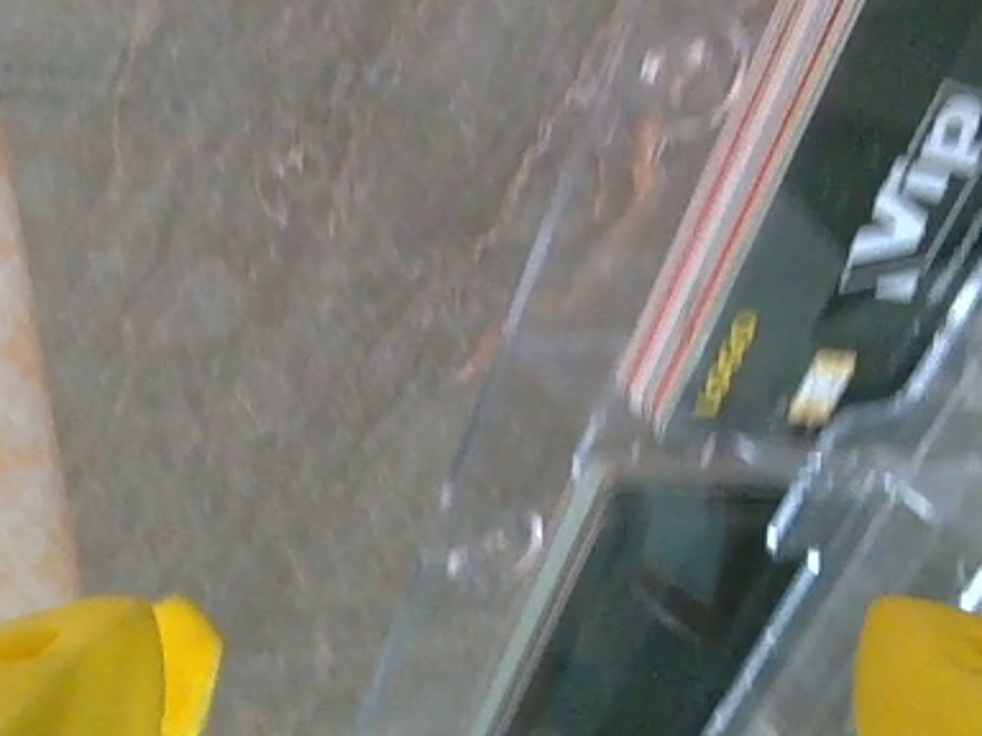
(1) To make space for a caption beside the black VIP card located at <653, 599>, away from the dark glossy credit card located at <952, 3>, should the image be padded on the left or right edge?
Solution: left
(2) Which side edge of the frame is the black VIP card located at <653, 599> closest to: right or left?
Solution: right
